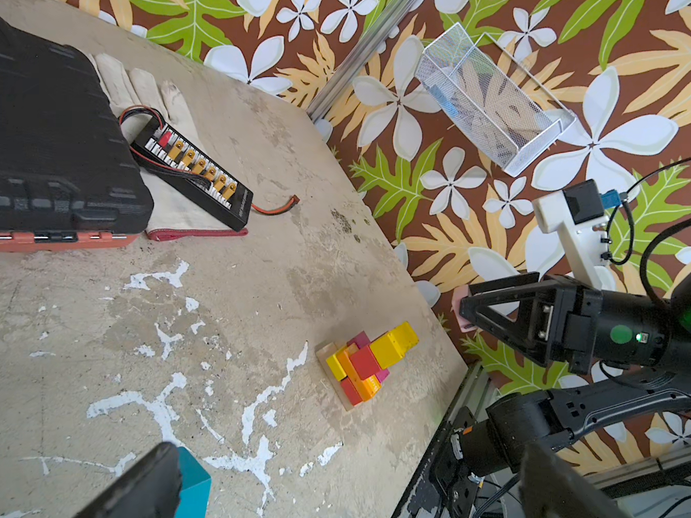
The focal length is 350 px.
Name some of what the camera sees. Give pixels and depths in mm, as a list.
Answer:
- tower (364,362): 386 mm

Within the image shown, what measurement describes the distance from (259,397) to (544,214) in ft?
0.996

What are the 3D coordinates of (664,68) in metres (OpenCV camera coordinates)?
(0.547, -0.304, 0.590)

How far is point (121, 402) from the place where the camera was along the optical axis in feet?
0.826

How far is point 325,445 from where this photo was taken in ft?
1.180

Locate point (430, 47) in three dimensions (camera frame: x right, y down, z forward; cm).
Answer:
(16.4, -38.1, 67.4)

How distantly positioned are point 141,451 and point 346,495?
0.200 metres

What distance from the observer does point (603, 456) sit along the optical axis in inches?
26.57

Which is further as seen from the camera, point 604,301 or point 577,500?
point 604,301

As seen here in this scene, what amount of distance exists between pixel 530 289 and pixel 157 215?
13.96 inches

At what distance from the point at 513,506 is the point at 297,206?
57.8cm

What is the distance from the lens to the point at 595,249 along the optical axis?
295 mm

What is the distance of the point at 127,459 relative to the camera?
0.774 ft

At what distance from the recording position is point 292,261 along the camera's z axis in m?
0.495

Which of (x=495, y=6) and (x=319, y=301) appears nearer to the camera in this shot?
(x=319, y=301)

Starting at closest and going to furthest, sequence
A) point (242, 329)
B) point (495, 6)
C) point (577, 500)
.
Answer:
point (577, 500) → point (242, 329) → point (495, 6)

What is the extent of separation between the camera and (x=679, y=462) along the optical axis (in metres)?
0.592

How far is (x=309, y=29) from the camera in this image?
0.751 meters
